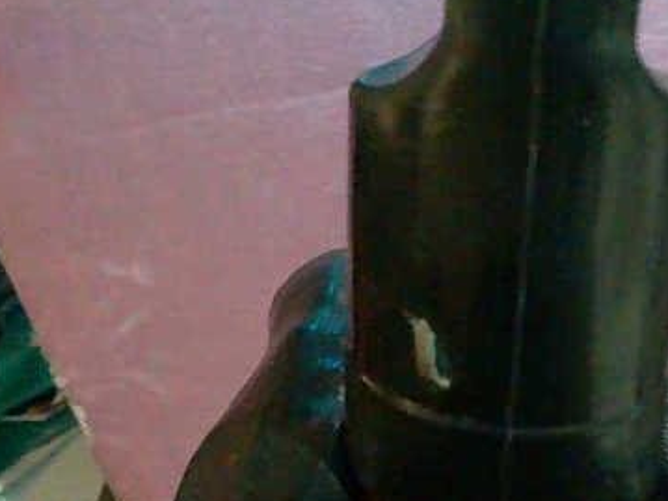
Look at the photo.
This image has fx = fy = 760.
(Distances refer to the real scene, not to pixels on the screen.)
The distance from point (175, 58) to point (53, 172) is 73 mm.
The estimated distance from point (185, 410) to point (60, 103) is 152 mm.
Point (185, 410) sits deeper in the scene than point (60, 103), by 52 mm.
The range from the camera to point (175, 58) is 309 mm.
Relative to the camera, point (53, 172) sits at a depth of 329 mm.
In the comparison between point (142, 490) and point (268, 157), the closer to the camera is point (268, 157).
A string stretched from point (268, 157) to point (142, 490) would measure 187 mm.
